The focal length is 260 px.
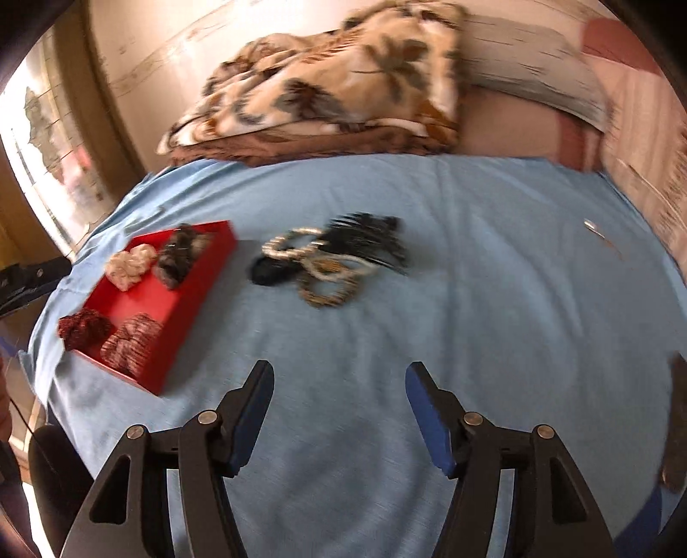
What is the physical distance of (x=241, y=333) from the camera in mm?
239

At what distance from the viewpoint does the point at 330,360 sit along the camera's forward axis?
208 millimetres

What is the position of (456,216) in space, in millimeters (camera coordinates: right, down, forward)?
(150, -102, 300)

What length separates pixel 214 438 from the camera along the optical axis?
0.065 m

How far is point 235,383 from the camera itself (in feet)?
0.668

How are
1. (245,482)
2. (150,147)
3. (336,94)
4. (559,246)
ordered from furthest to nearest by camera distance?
(150,147) → (336,94) → (559,246) → (245,482)

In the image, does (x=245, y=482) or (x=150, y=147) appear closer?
(x=245, y=482)

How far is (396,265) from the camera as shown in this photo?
263 millimetres

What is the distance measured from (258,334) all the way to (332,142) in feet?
1.409

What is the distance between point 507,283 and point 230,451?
0.263 metres

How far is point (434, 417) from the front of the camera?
0.253 ft

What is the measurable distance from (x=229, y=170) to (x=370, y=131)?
1.100 feet

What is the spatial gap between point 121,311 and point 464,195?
1.733 ft

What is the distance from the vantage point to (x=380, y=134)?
447 millimetres

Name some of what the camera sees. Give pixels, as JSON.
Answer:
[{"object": "small metal pin", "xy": [594, 228]}, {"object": "tray", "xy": [171, 300]}]

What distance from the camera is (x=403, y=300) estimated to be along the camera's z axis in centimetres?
23.6

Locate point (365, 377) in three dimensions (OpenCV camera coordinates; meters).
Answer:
(0.020, 0.062, 0.193)

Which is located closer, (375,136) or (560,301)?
(560,301)
